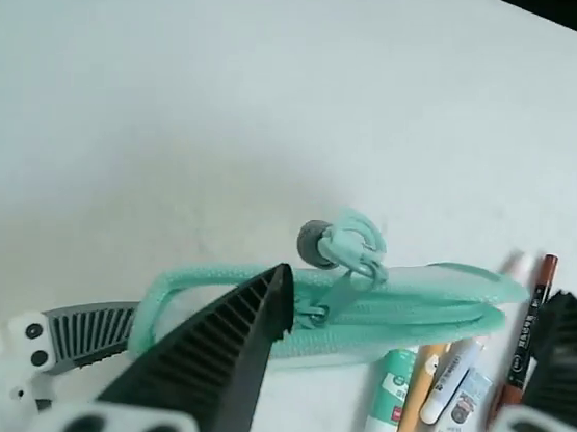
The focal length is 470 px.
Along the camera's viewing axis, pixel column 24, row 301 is 343 millimetres out.
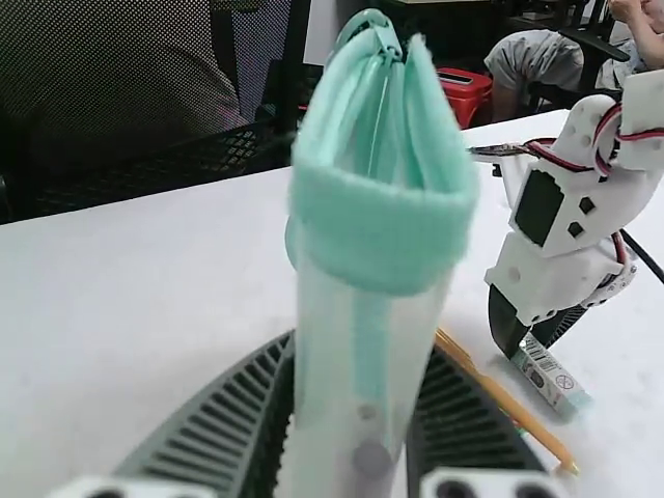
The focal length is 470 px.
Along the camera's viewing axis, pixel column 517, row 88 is 1419 millimetres out.
